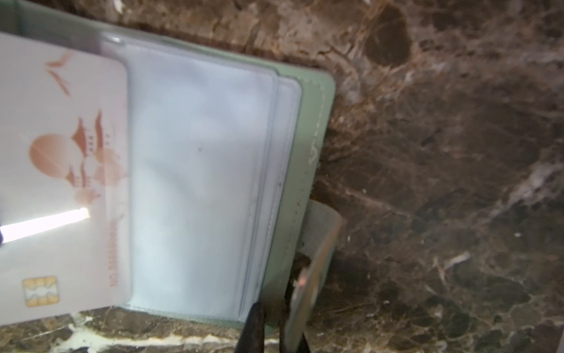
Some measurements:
[request] Find the distance between the pale credit card at (44, 154) and the camera. [cm]
[reply] It's roughly 6.6 cm from the lens.
[request] please estimate depth for the card holder at (312, 120)
[cm]
[reply] It's roughly 8.0 cm from the lens.
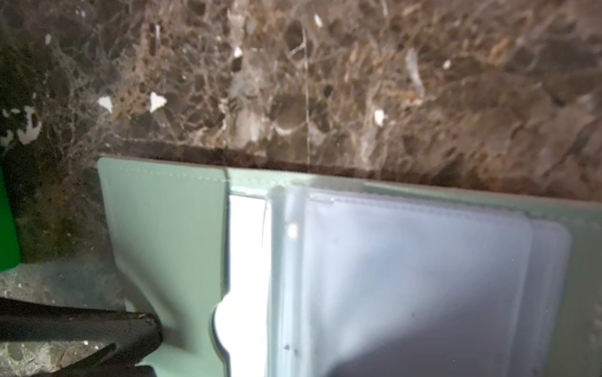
[request] Find the distance between the surface at (159, 235) and the camera. [cm]
[reply] It's roughly 12.1 cm from the lens.
[request] please estimate depth for the surface at (304, 75)
[cm]
[reply] It's roughly 9.4 cm from the lens.
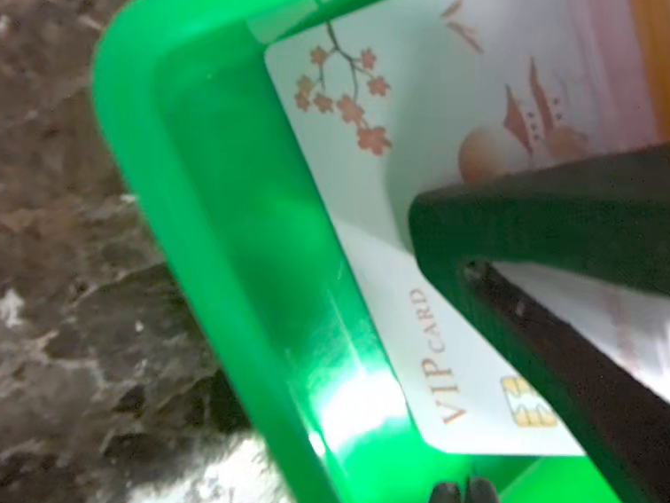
[request] Find the distance between the surface at (414, 397) and the camera. [cm]
[reply] It's roughly 12.6 cm from the lens.
[request] please estimate depth for the surface at (181, 457)
[cm]
[reply] It's roughly 12.0 cm from the lens.
